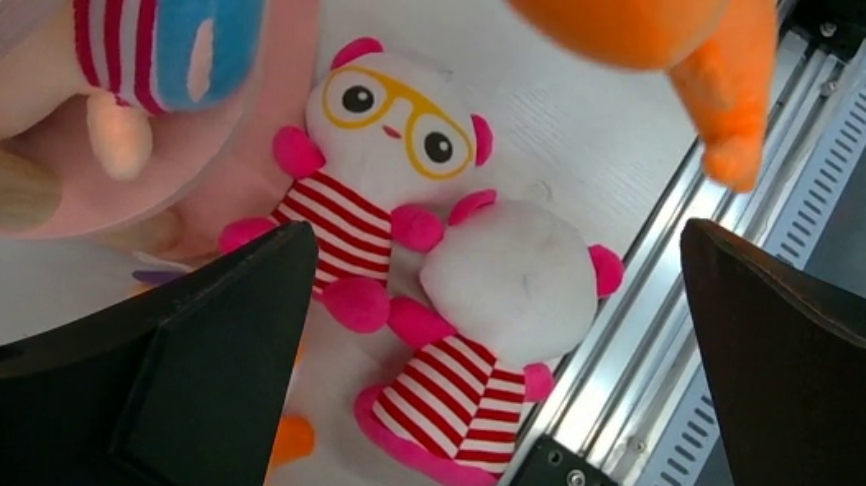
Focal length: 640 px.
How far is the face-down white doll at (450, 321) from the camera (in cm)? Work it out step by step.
True size: about 18.0 cm
Edge pixels: (375, 443), (526, 202)
Size in pixels = sqrt((526 - 375)^2 + (443 - 202)^2) = 284 px
Distance from the camera = focal length * true size / size in pixels = 640 * 18.0 / 284 = 40.6 cm
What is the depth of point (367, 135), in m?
0.421
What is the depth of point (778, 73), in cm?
56.6
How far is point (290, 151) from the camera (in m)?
0.425
